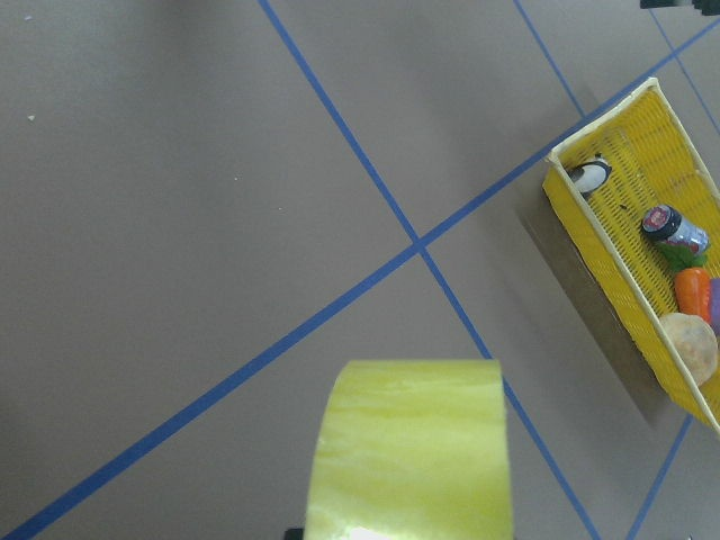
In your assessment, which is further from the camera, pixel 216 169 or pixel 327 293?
pixel 327 293

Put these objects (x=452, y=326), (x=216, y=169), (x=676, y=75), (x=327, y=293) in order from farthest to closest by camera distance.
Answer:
(x=676, y=75) > (x=452, y=326) > (x=327, y=293) > (x=216, y=169)

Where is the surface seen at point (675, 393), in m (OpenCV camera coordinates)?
(0.399, 0.153, 0.658)

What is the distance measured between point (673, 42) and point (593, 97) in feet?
1.031

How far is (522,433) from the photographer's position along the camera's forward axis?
0.579 metres

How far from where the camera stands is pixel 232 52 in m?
0.439

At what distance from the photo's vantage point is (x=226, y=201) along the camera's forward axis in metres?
0.422

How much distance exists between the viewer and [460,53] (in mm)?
598

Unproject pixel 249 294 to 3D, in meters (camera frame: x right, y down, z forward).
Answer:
(-0.090, 0.018, 0.423)

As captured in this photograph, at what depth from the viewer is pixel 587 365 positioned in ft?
2.158

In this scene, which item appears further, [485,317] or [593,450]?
[593,450]

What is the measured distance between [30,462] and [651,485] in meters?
0.726

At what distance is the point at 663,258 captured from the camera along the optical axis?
72.5 cm

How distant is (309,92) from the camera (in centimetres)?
47.8

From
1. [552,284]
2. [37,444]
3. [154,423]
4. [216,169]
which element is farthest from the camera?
[552,284]

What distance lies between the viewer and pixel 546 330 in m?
0.624

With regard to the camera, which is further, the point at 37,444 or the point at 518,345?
the point at 518,345

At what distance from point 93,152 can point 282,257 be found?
16.1 cm

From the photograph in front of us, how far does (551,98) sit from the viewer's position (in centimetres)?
68.8

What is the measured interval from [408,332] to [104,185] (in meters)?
0.294

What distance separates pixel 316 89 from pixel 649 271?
0.519m

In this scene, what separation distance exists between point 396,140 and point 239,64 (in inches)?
6.70

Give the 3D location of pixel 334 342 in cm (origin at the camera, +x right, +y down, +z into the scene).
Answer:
(-2.3, 6.2, 46.3)
